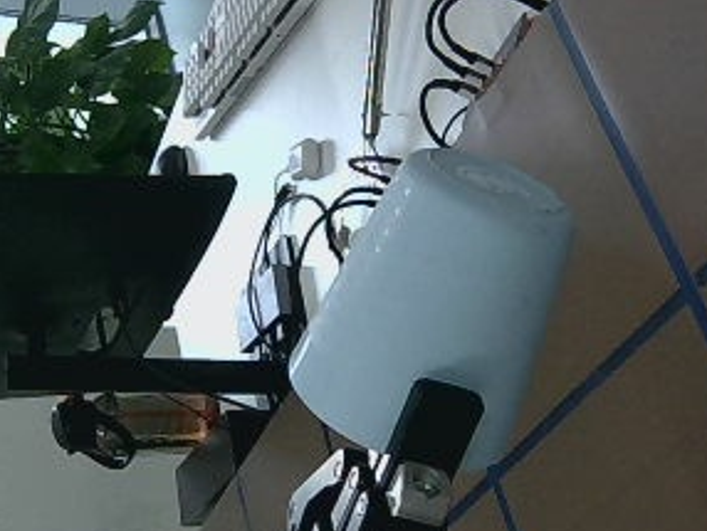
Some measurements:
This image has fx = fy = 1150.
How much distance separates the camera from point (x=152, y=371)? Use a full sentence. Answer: Looking through the camera, point (x=152, y=371) is about 50.8 inches away.
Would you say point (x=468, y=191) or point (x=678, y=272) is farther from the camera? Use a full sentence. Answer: Between point (x=468, y=191) and point (x=678, y=272), the one lying at greater depth is point (x=678, y=272).
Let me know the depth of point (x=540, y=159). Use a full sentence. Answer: The depth of point (x=540, y=159) is 31.6 inches.
